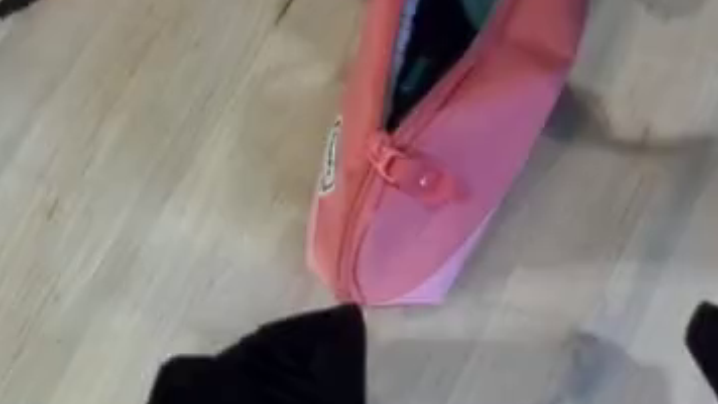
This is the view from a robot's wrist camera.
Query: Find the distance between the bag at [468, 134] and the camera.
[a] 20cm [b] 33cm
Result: b
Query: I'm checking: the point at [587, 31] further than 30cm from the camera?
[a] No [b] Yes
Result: b
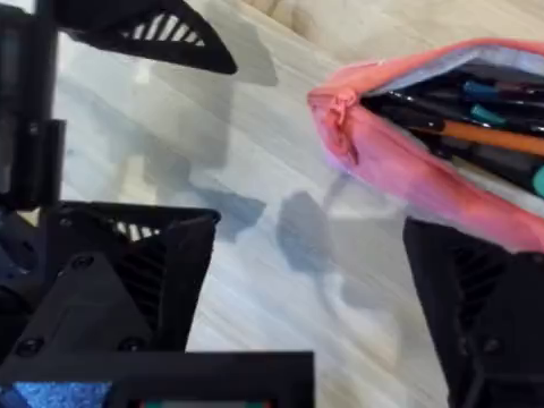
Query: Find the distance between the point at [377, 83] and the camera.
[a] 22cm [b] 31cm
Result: a
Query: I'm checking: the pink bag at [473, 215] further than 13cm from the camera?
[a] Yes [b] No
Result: a
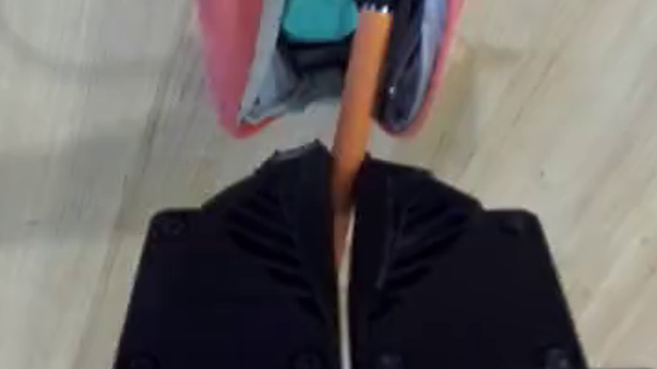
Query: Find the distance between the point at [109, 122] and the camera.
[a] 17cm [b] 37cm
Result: b
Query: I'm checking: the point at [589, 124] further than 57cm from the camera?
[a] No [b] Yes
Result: a
